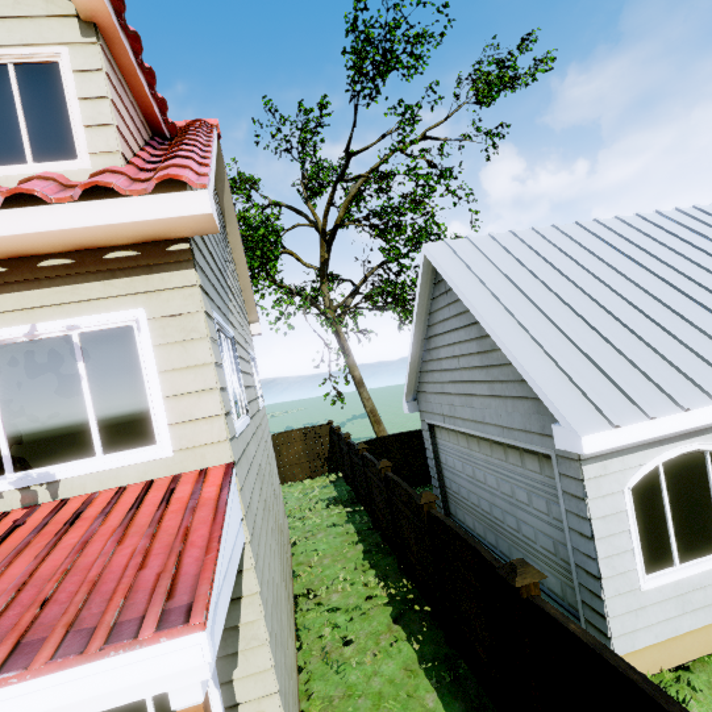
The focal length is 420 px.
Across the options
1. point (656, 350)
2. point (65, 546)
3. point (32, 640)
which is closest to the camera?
point (32, 640)

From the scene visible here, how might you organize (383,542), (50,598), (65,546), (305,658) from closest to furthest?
(50,598) → (65,546) → (305,658) → (383,542)

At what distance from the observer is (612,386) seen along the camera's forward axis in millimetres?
5135

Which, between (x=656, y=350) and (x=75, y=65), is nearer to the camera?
(x=75, y=65)

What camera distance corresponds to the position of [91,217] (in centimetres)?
348

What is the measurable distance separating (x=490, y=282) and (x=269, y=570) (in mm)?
5440

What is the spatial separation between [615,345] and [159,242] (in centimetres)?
565

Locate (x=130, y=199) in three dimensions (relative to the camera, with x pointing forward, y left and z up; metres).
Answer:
(3.54, 1.84, 1.27)

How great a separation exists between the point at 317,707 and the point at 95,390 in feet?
16.9

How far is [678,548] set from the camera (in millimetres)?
5279

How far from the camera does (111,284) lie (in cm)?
393

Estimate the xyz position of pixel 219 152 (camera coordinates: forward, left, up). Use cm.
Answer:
(843, 265, 392)

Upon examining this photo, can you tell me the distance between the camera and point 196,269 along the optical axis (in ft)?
13.4

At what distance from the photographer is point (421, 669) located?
598 cm

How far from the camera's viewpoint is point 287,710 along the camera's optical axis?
423cm

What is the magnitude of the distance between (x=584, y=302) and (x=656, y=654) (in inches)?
191

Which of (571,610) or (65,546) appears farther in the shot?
(571,610)

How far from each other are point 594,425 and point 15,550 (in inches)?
213

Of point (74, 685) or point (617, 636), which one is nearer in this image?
point (74, 685)

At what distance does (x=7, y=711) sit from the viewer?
6.00 feet

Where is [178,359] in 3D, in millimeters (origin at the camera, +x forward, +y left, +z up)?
(3978, 1667, -50)

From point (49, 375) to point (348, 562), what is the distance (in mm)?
8186

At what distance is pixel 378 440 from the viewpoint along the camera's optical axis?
48.2ft
